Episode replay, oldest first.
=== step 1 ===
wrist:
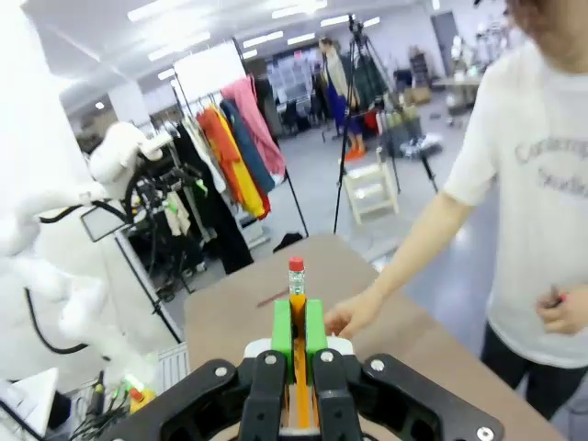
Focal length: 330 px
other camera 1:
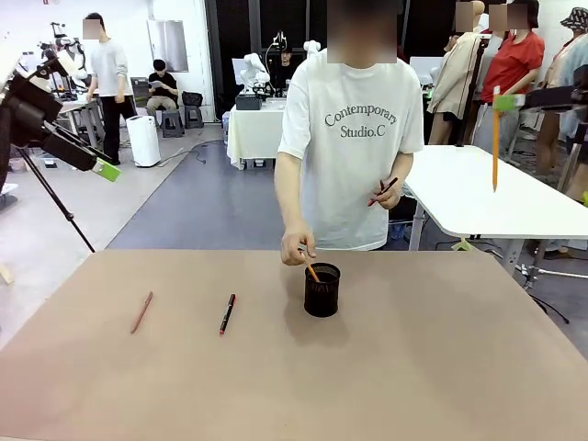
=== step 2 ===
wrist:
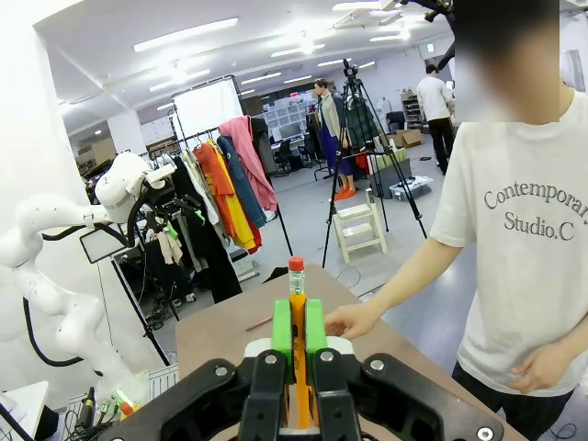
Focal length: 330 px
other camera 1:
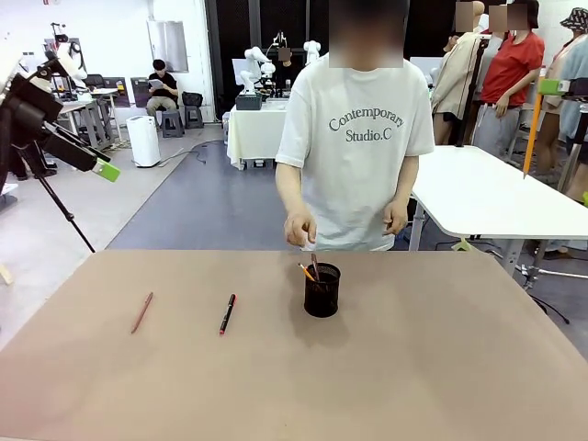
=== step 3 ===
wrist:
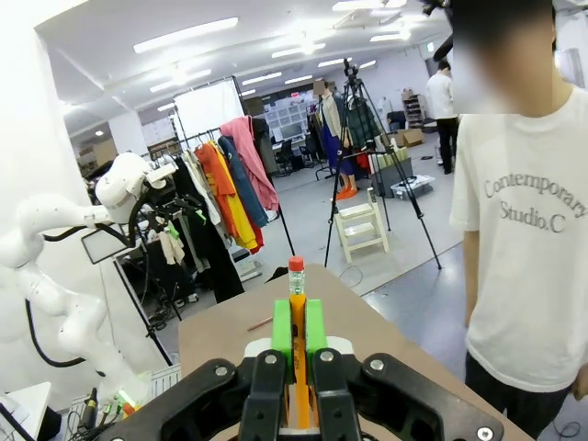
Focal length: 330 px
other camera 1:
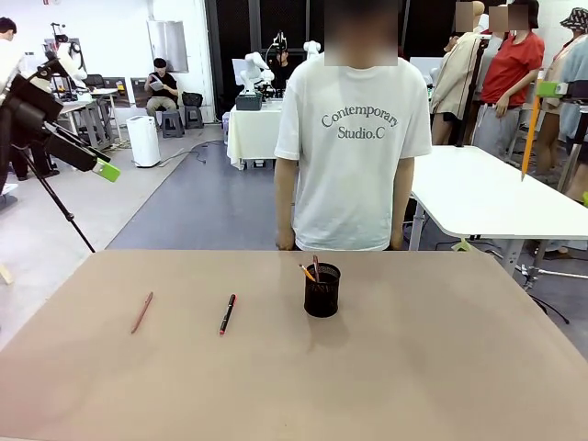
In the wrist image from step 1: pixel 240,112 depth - 2.01 m
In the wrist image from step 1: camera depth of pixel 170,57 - 4.89 m
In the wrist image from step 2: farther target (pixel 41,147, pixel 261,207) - Pixel 261,207
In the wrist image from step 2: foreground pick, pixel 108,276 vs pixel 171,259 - Pixel 108,276
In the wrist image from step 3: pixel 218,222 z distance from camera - 2.16 m
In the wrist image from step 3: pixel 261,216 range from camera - 2.20 m
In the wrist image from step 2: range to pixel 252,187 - 2.19 m
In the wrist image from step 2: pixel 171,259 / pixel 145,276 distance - 1.24 m
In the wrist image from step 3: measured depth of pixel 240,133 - 2.16 m
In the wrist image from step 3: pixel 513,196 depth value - 0.49 m
